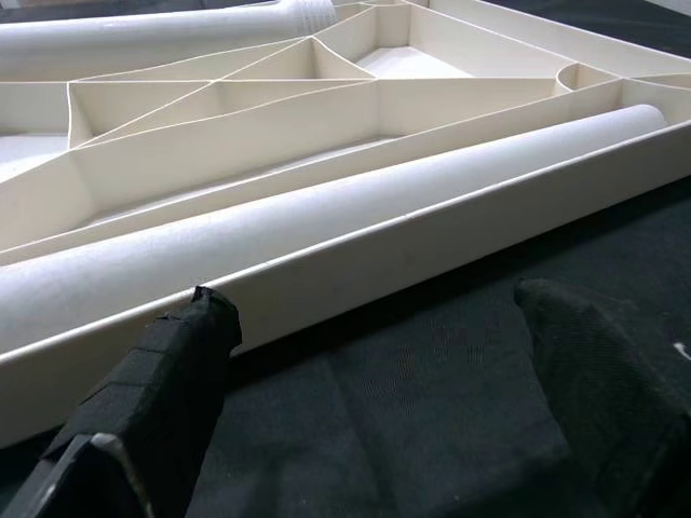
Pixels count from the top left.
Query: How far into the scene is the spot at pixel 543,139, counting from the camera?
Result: The camera is 7.5 in from the spot at pixel 543,139.
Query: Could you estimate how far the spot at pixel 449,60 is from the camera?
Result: The camera is 13.8 in from the spot at pixel 449,60.
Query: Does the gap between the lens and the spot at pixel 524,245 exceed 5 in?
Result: Yep
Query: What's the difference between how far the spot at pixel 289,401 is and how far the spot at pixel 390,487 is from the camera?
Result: Close to 0.8 in.
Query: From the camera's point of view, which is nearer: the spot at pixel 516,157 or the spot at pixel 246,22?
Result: It looks like the spot at pixel 516,157 is nearer.
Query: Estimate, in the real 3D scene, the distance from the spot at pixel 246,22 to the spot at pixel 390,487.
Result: About 12.6 in, straight-line.
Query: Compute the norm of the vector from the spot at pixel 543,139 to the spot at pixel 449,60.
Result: Somewhere around 7.6 in.
